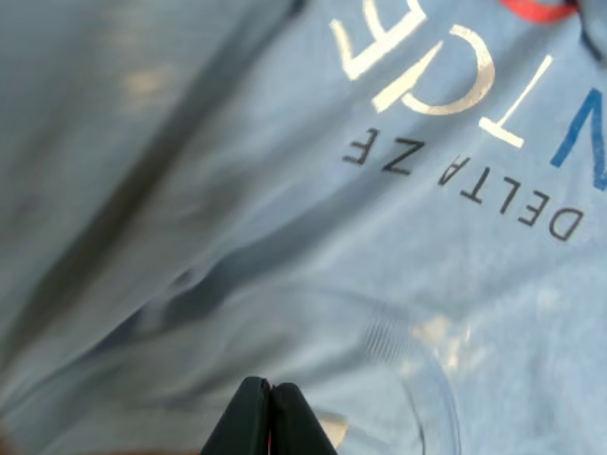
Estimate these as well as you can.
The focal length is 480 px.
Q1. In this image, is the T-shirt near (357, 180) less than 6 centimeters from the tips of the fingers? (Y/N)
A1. N.

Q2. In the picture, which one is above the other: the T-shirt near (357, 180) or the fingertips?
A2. The T-shirt near (357, 180).

